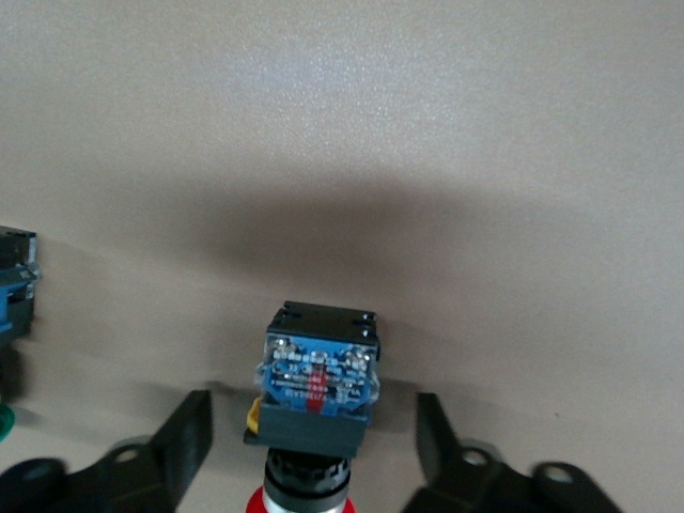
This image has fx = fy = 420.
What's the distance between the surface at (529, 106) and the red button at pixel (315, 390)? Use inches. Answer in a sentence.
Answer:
As the crow flies, the surface at (529, 106) to the red button at pixel (315, 390) is 4.3 inches.
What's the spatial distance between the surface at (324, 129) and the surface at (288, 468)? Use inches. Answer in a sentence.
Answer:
Between the surface at (324, 129) and the surface at (288, 468), the distance is 4.3 inches.
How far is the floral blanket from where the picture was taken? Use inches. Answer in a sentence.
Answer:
I can't see the floral blanket here.
